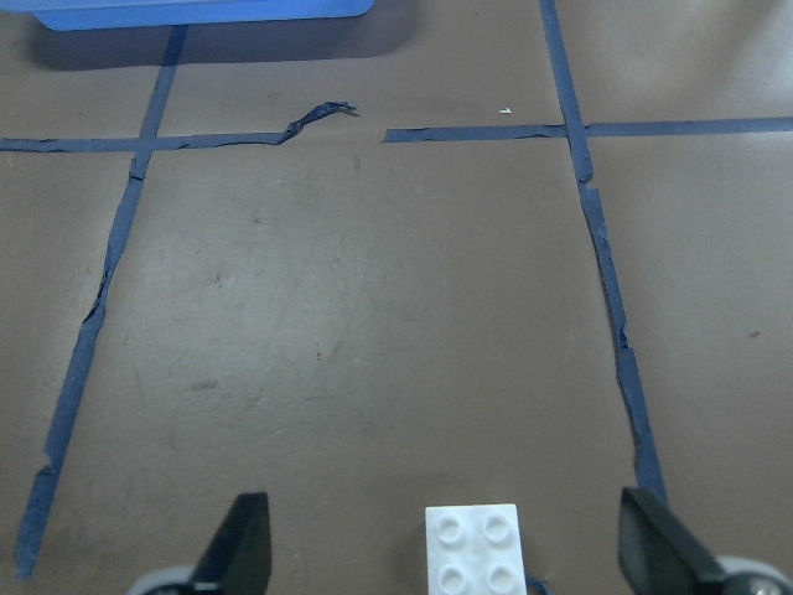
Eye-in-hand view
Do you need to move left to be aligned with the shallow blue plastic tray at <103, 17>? Yep.
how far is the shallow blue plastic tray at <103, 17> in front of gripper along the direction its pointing 216 millimetres.
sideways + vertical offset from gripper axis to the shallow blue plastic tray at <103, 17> Left 194 millimetres, up 207 millimetres.
